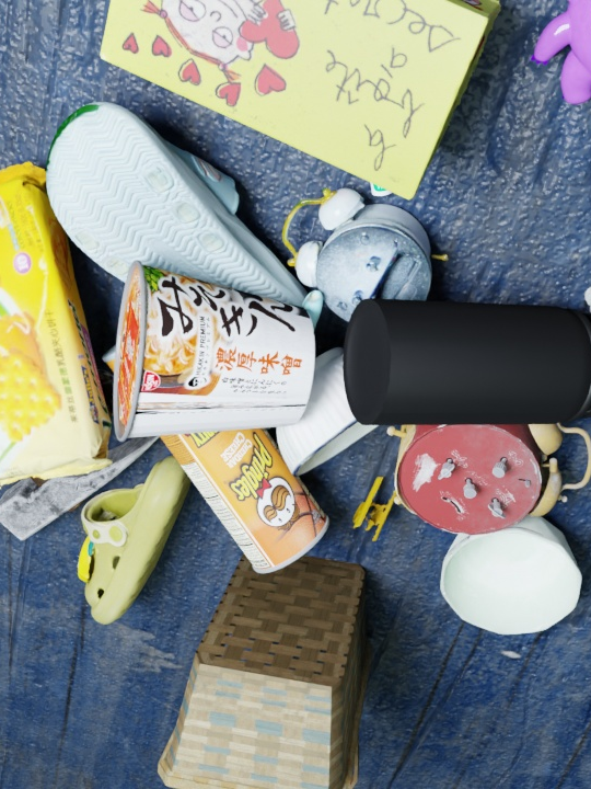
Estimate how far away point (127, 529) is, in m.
0.856
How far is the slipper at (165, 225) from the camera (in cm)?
73.5
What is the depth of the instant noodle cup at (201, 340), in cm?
70.3
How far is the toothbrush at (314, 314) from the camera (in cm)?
78.3
